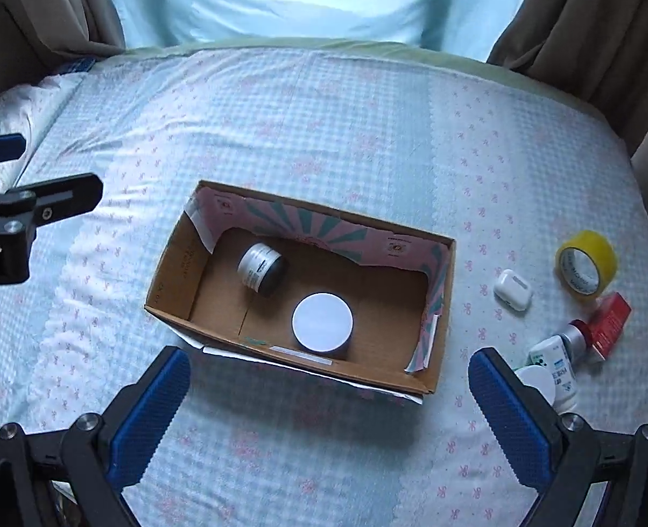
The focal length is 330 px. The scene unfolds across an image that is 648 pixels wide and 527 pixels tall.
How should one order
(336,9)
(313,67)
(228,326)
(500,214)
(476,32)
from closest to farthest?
(228,326)
(500,214)
(313,67)
(476,32)
(336,9)

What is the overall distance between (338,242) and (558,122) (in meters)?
0.567

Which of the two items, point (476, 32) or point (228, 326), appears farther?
point (476, 32)

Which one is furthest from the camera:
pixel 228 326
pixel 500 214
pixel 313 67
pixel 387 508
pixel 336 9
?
pixel 336 9

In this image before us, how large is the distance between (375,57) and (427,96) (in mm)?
160

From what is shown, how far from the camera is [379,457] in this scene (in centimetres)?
34.5

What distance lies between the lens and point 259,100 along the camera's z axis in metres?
0.576

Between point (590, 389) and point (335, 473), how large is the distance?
1.248 ft

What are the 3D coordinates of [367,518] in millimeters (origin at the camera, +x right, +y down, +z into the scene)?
(51, 307, 310)

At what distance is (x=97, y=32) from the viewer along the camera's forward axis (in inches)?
28.44

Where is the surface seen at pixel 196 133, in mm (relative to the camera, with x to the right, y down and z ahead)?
(-240, -241, 553)

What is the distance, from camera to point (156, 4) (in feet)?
2.525

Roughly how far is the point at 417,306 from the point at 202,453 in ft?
1.112

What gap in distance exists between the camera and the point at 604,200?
45.3 cm

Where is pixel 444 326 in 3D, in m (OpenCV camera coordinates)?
(0.120, 0.063, 0.310)

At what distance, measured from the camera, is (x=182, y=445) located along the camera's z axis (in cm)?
35.4

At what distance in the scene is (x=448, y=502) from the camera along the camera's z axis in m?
0.308

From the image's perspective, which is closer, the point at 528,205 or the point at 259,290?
the point at 259,290

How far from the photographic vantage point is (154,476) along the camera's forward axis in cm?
33.3

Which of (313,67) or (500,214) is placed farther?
(313,67)

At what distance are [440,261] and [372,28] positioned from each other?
856 millimetres

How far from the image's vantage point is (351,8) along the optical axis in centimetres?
77.2

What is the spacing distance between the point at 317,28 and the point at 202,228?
85.7 cm
